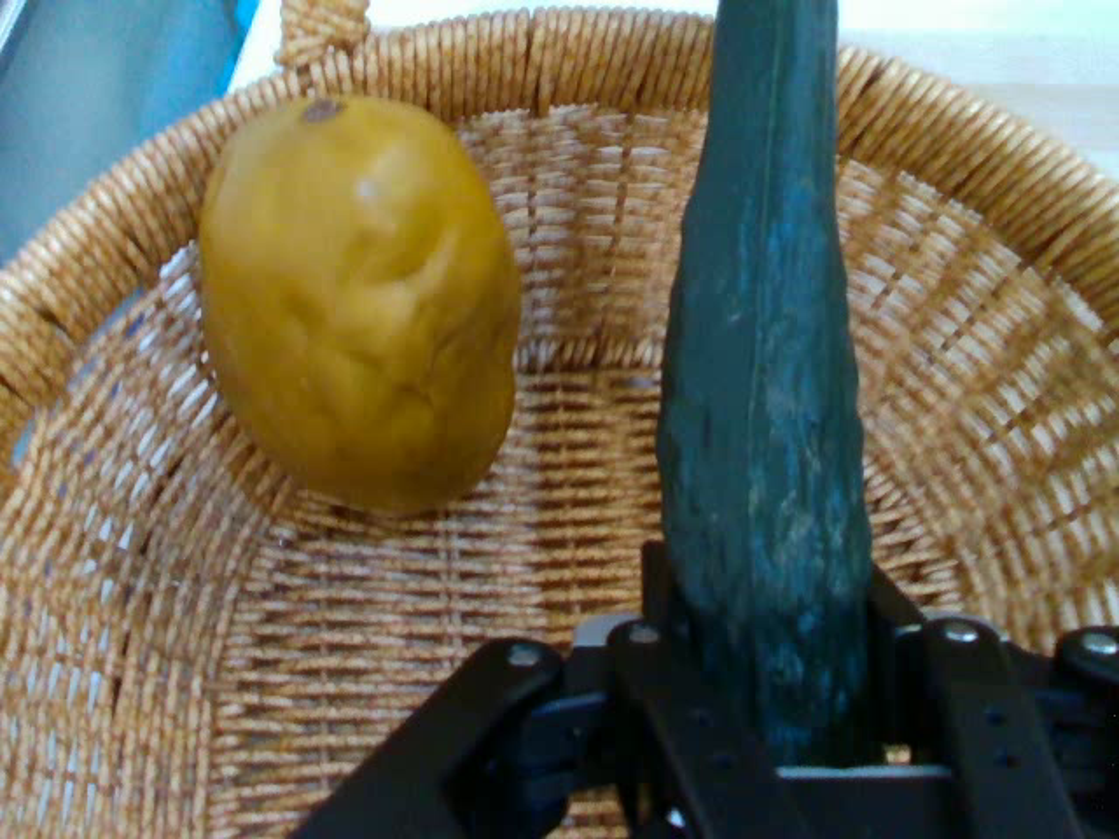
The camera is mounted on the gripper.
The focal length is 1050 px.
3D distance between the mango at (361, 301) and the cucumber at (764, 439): 7.9 centimeters
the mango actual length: 8.7 centimeters
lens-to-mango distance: 18.9 centimeters
